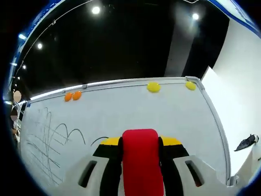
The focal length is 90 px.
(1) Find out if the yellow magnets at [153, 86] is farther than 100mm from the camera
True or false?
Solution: true
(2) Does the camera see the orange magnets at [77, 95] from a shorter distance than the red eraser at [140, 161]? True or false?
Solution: false
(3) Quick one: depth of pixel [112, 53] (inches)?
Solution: 50.1in or so.
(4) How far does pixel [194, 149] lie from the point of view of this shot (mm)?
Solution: Its depth is about 104mm.
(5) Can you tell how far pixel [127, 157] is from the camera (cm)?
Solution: I'd say 8.6cm.
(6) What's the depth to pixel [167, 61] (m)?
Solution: 1.572m, roughly.
